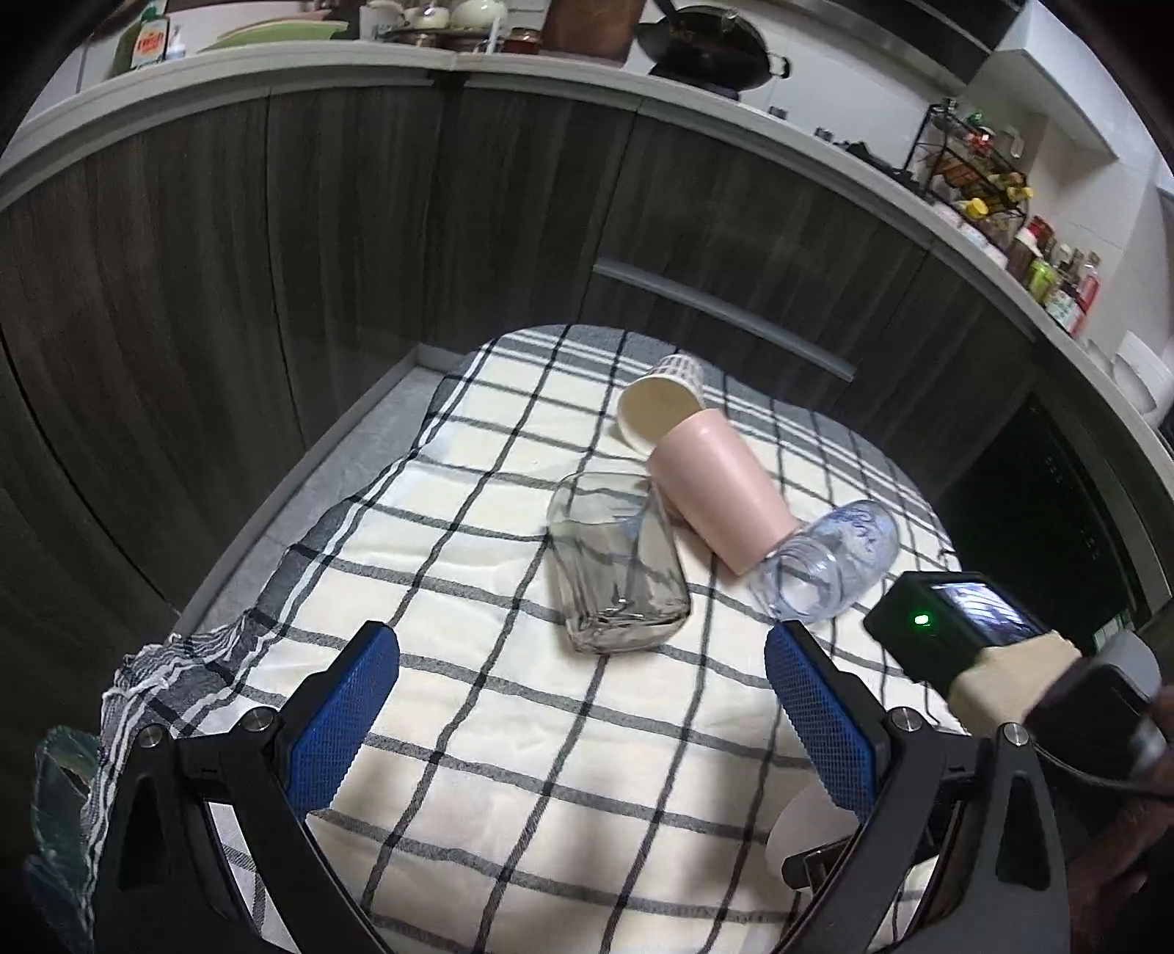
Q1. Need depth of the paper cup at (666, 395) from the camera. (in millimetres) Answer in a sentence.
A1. The camera sees the paper cup at (666, 395) at a depth of 345 mm.

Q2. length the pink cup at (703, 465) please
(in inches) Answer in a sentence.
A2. The object referred to as the pink cup at (703, 465) is roughly 4.3 in long.

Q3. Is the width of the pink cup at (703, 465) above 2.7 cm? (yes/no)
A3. yes

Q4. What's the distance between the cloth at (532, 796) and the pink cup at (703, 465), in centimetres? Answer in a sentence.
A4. A string stretched from the cloth at (532, 796) to the pink cup at (703, 465) would measure 23.2 cm.

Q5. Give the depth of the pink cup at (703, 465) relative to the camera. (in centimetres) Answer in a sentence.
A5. From where the picture was taken, the pink cup at (703, 465) is about 30.1 cm away.

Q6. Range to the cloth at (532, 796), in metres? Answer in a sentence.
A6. The cloth at (532, 796) appears at a camera distance of 0.192 m.

